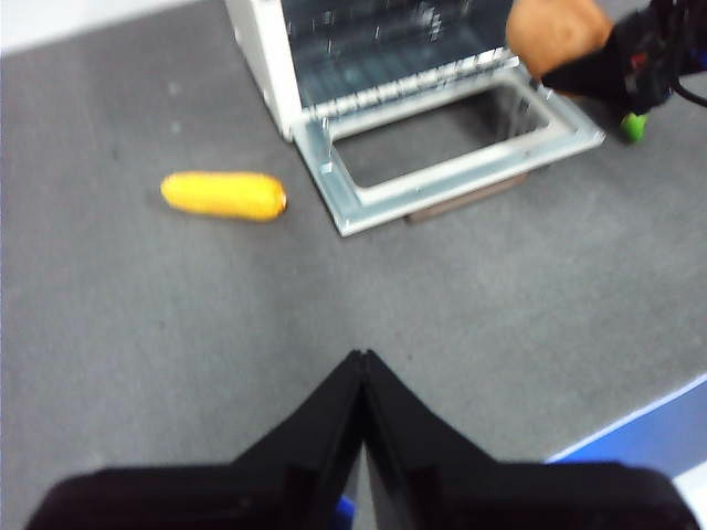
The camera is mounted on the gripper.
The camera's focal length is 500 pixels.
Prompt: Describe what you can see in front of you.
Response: A small white toaster oven with its door down sits on a grey surface, with a yellow corn cob beside it, a round orange-brown item held by a black gripper at the upper right, and dark gripper fingers at the bottom.

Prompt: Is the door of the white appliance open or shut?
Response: Open

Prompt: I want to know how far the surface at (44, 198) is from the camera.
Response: 55.7cm

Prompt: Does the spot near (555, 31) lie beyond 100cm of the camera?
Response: no

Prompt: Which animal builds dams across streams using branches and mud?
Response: The beaver builds dams from branches and mud.

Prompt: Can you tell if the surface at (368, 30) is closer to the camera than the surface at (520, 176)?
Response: no

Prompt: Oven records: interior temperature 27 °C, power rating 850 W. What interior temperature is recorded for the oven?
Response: 27 °C

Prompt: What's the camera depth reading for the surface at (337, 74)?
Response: 60.1cm

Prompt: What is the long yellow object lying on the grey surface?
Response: It looks like a toy corn cob.

